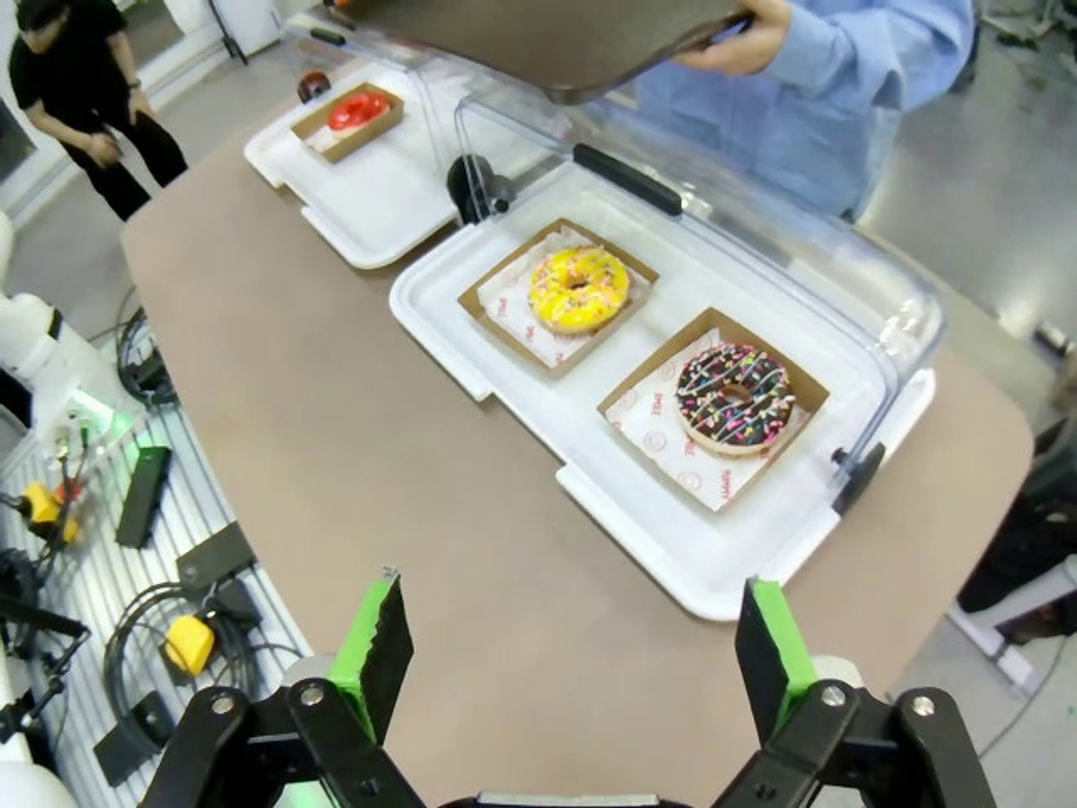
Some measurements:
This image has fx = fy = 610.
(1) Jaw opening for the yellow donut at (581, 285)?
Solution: Maybe 9.0 cm.
